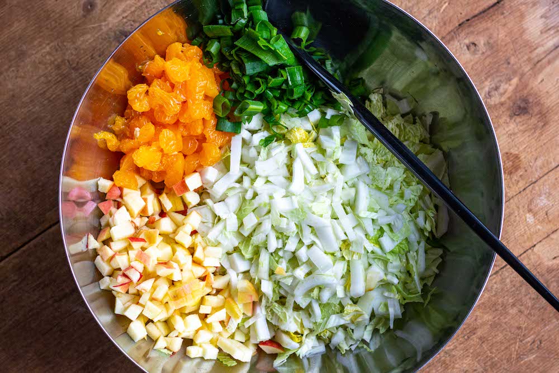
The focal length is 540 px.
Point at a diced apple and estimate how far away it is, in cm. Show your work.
Location: (235, 349)
Endpoints: (217, 340), (251, 358)
Size in pixels = sqrt((251 - 217)^2 + (358 - 340)^2) = 38 px
Actual size: about 2.7 cm
Depth = focal length * actual size / size in pixels = 540 * 2.7 / 38 = 38.4 cm
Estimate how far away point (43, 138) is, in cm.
40.7
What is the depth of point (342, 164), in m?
0.401
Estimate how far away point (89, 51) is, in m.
0.409
